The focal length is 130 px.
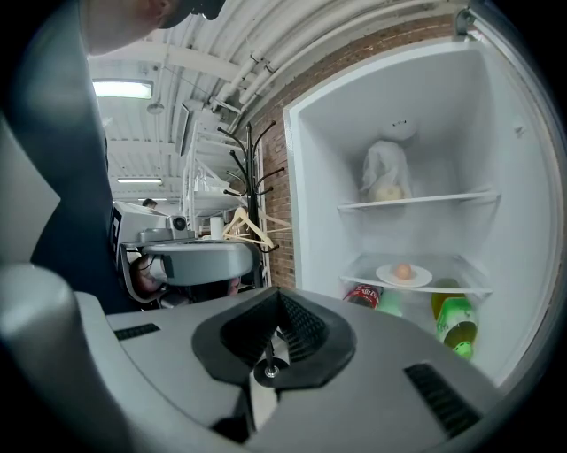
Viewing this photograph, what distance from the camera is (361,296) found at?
0.339 m

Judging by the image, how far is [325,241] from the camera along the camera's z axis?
1.018 ft

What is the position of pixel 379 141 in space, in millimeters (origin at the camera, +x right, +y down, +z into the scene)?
(290, -249, 315)

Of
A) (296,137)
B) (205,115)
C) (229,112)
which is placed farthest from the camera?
(229,112)

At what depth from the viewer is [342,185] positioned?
39.8 centimetres

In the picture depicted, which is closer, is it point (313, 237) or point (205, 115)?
point (313, 237)

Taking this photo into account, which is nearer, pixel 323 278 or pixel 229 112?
pixel 323 278

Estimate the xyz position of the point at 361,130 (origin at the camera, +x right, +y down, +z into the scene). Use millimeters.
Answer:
(214, -256, 294)

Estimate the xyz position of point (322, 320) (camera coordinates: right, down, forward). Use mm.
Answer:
(21, 53, 62)

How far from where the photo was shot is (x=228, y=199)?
110.9 centimetres

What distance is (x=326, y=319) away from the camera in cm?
6.1

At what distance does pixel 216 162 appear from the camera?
1.232 meters

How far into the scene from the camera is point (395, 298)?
339 mm

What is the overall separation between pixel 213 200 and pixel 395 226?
1.256 m

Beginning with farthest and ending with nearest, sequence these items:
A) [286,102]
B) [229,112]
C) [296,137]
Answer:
[229,112] → [286,102] → [296,137]

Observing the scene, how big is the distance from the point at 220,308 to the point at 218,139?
1267 mm

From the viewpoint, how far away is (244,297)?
8.6 cm

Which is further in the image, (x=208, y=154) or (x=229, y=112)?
(x=229, y=112)

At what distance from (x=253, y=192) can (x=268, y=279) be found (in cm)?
89.0

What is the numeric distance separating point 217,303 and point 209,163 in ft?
4.901

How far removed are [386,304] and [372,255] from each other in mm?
235

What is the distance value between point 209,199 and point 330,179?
39.89 inches

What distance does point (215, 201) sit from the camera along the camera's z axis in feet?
3.699
